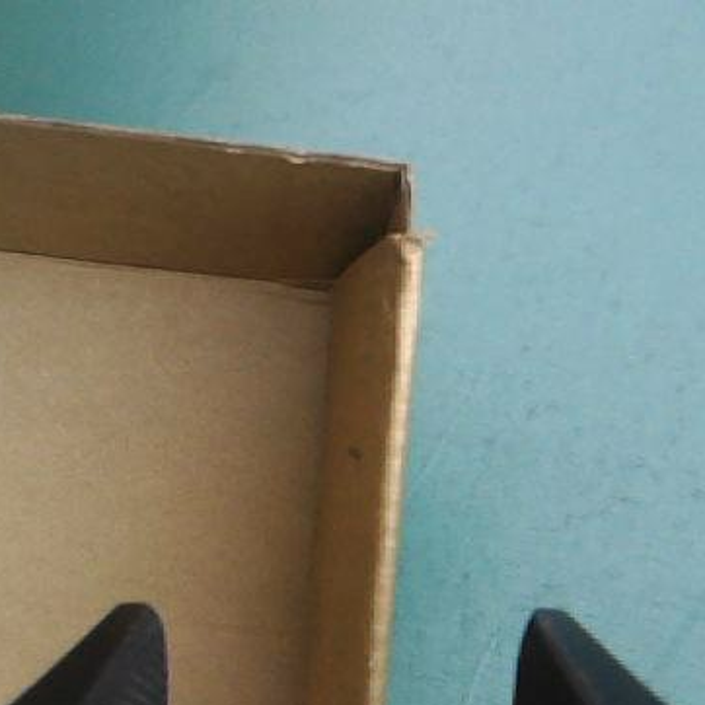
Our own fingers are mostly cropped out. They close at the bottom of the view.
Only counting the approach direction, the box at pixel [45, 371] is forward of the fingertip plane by 0.14 m.
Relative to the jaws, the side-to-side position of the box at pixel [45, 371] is 0.08 m to the left.
